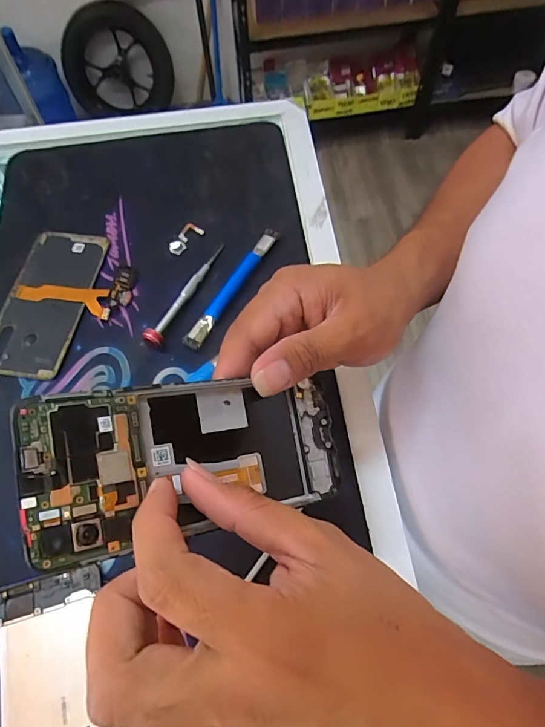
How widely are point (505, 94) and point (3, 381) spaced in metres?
2.41

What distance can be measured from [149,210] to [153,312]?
0.13 metres

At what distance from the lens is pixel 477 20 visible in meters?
1.85

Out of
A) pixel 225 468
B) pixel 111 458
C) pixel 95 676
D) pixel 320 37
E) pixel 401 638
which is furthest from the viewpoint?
pixel 320 37

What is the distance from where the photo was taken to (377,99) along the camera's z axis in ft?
6.36

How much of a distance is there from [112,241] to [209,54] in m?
1.94

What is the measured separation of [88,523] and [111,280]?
0.894 feet

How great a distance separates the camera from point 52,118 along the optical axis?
2067mm

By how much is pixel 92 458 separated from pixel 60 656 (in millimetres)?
174

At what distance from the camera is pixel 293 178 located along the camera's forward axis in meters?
0.47

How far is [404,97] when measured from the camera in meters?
1.97

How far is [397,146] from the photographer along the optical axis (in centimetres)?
205.7

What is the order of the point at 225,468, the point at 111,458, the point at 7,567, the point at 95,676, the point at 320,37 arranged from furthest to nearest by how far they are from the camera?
the point at 320,37, the point at 7,567, the point at 225,468, the point at 111,458, the point at 95,676

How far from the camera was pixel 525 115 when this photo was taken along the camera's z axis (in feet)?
1.12

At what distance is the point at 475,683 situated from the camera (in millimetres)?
170

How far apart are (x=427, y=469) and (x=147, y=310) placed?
25.8 centimetres

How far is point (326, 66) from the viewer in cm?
194.8

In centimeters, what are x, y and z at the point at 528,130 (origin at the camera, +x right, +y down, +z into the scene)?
(18.5, -16.7, 33.5)

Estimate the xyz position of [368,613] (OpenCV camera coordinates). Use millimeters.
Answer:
(36, 94, 158)

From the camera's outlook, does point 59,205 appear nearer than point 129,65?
Yes

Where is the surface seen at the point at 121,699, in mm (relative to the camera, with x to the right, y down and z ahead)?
(-45, 101, 124)

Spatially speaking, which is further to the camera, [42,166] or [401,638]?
[42,166]
